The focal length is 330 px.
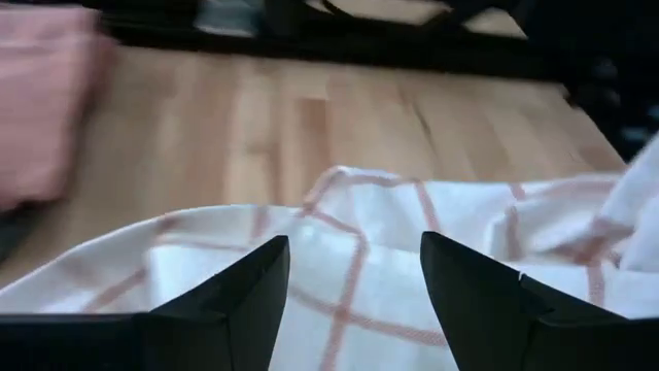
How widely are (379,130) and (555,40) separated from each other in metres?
0.300

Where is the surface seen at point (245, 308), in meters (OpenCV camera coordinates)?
(-0.016, 0.022, 0.061)

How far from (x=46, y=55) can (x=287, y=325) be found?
266 millimetres

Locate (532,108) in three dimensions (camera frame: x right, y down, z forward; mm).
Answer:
(224, -89, 369)

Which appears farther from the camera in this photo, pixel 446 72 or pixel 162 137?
pixel 446 72

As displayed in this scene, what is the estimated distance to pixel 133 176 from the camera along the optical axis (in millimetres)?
239

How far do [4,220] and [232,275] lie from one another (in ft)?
0.735

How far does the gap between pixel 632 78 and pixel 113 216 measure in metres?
0.577

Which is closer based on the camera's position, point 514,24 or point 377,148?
point 377,148

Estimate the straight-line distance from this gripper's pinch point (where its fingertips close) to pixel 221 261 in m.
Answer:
0.109

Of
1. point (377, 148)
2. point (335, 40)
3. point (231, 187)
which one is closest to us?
point (231, 187)

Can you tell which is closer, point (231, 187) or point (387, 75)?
point (231, 187)

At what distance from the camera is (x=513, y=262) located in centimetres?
21.4

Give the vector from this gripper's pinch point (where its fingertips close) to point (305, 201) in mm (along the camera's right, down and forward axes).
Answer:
(-30, -10, 137)

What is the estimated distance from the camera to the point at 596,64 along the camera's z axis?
41.3 cm

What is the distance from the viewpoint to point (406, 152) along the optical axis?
0.297 m

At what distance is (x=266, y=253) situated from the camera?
0.086 meters

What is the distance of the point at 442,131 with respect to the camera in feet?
1.054

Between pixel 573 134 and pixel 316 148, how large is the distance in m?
0.281

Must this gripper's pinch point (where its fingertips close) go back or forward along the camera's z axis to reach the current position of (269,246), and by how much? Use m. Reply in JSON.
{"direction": "back", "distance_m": 0.020}

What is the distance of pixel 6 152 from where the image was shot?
0.182 meters

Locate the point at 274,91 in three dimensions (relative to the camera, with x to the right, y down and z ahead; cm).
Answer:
(-5.5, -9.2, 31.6)

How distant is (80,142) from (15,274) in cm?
10.2

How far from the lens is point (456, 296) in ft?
0.274

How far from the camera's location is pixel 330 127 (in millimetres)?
300

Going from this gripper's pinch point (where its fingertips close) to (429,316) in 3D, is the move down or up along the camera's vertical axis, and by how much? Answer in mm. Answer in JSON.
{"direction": "down", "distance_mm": 49}

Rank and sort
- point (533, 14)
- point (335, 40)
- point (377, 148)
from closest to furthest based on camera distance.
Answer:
point (377, 148) < point (335, 40) < point (533, 14)
